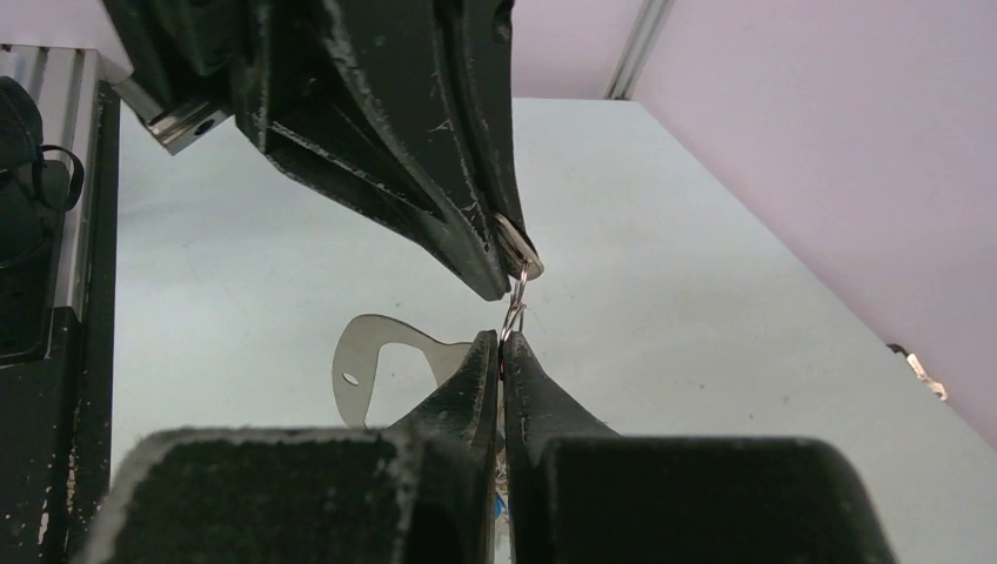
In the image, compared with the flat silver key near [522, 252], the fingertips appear lower.
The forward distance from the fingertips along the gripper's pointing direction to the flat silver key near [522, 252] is 1.3 centimetres.
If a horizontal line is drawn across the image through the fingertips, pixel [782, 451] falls below it.
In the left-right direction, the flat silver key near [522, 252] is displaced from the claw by 0.6 centimetres to the right.
